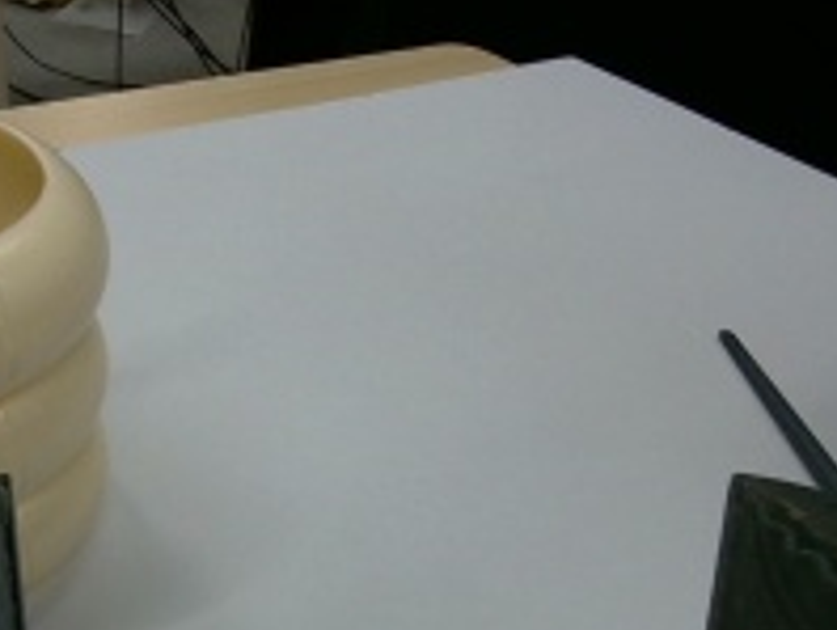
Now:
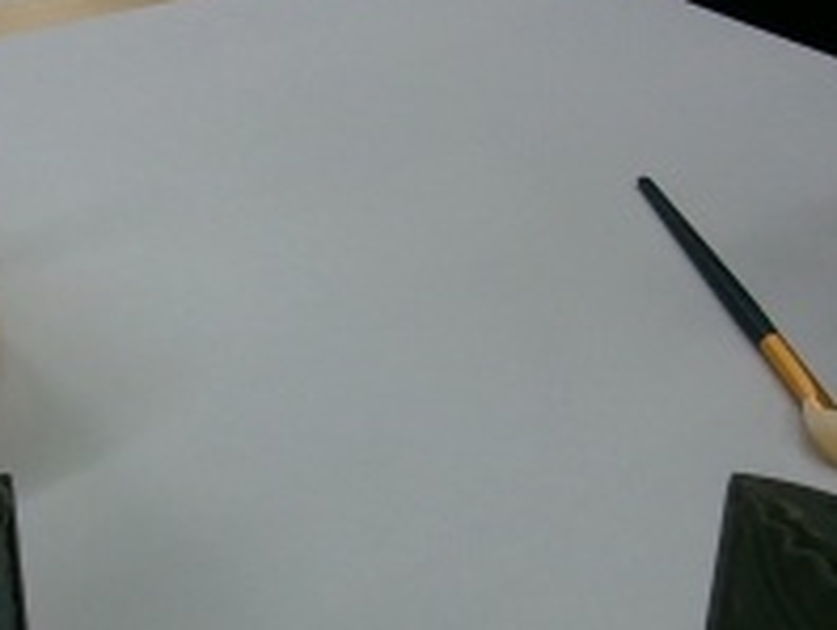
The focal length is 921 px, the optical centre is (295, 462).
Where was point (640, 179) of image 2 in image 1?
[721, 332]
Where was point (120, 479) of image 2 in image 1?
out of view
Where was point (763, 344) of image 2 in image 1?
out of view
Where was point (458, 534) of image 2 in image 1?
out of view
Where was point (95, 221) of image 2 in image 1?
[191, 347]
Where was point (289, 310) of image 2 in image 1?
[383, 455]
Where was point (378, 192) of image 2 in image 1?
[466, 330]
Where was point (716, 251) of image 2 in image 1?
[799, 413]
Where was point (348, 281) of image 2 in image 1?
[439, 425]
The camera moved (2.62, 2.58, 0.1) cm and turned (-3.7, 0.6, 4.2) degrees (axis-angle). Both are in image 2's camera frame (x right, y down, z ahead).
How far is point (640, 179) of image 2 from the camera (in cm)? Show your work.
Same point in image 1: (721, 332)
Lens distortion: small
Without the rotation = (721, 332) rotated by (3.7, -0.6, -4.2) degrees = (702, 241)
Shift in x = 702 - 640 = 62 px
Pixels from centre = 702 - 295 = 407 px
Depth = (focal length * move right - pixels from centre * move ahead) / shift = (921 * 2.62 - 407 * 0.1) / 62 = (2413.02 - 40.7) / 62 = 2372.32 / 62 = 38.3 cm
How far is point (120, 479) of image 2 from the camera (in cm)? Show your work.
Same point in image 1: out of view, so can't triangulate
Depth by eye: about 23.9 cm
